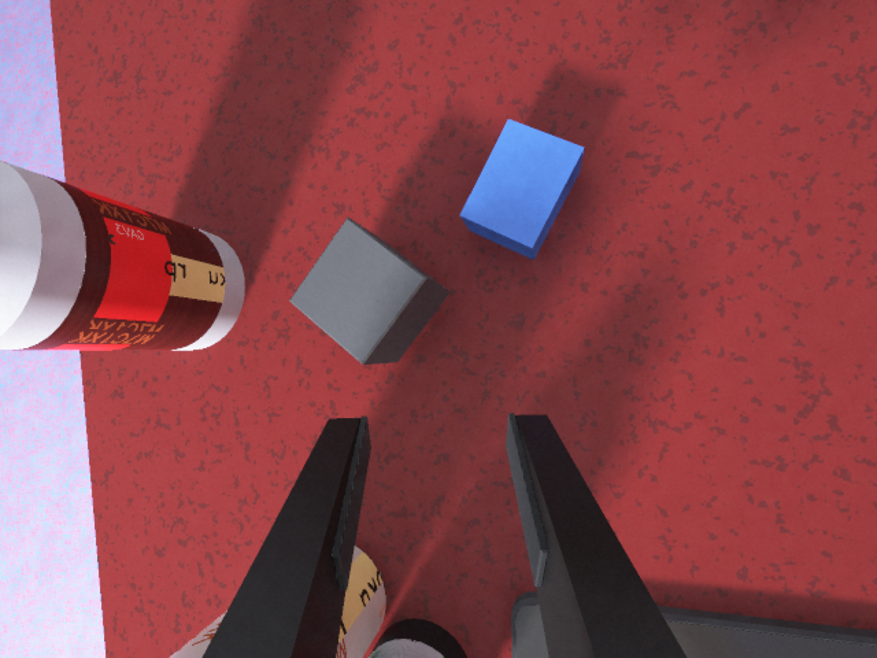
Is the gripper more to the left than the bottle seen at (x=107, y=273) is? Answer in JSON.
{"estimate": false}

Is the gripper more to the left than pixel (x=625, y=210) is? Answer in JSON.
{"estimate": true}

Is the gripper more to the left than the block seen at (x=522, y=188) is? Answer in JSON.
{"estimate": true}

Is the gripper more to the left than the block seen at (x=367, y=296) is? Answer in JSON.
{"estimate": false}

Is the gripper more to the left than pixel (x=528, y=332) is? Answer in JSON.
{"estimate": true}

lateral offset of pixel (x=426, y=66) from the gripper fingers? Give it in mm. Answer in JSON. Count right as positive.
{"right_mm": -4}

